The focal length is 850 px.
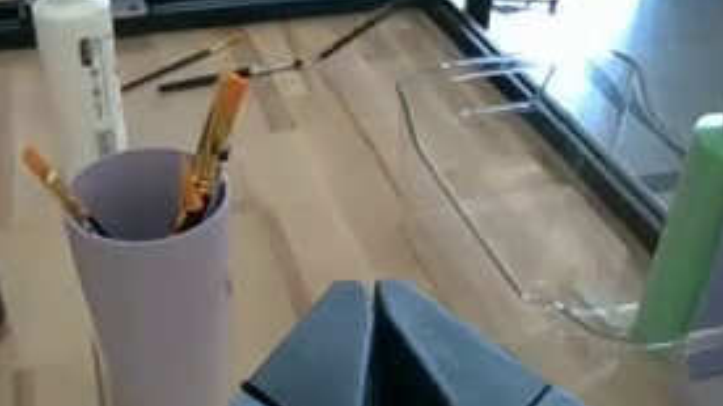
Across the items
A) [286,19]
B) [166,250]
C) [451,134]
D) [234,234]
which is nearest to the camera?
[166,250]

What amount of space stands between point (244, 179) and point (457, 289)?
180mm

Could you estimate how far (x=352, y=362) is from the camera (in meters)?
0.08

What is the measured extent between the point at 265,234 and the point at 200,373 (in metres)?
0.15

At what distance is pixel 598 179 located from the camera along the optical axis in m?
0.62

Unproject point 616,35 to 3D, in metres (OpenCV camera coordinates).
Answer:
(0.809, -0.537, 2.751)

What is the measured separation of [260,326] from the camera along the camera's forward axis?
0.50m

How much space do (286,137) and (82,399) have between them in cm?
28.5

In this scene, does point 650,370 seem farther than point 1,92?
No

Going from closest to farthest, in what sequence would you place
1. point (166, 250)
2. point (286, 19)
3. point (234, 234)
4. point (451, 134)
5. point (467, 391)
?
point (467, 391) → point (166, 250) → point (234, 234) → point (451, 134) → point (286, 19)

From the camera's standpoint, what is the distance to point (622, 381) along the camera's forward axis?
483 millimetres

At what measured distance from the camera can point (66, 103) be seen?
0.55 metres

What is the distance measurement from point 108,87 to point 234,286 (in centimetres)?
15.6

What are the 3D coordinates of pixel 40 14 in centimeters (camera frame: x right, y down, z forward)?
(-20.0, -11.8, 51.3)

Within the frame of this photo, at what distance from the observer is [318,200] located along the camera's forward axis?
1.974 ft

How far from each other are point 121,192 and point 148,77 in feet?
1.15

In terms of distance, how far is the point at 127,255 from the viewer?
360 millimetres

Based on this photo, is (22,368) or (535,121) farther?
(535,121)

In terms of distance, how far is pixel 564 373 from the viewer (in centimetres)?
48.6

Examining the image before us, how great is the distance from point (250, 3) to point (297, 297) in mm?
410

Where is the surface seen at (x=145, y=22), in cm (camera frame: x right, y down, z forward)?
(-20.8, -17.3, 79.8)

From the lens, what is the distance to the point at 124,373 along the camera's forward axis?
414 millimetres

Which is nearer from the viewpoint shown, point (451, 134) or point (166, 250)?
point (166, 250)
